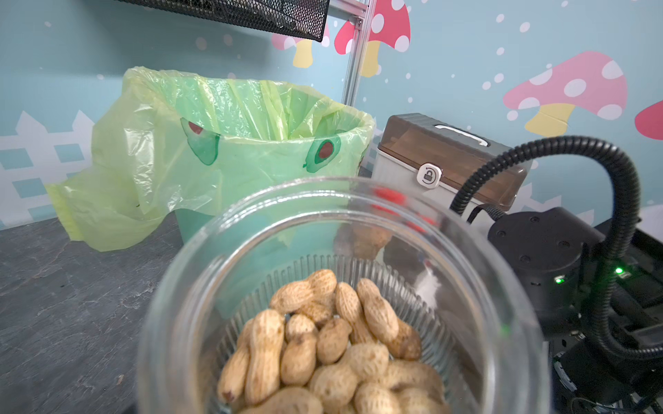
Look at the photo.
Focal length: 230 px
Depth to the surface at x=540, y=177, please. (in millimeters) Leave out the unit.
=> 555
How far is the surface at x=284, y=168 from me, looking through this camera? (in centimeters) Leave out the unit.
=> 19.6
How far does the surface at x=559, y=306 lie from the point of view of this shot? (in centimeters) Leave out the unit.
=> 15.7
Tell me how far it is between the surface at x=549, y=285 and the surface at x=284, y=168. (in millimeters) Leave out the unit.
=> 206
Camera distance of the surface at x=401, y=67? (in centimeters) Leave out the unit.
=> 72.0
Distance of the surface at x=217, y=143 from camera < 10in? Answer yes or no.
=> Yes
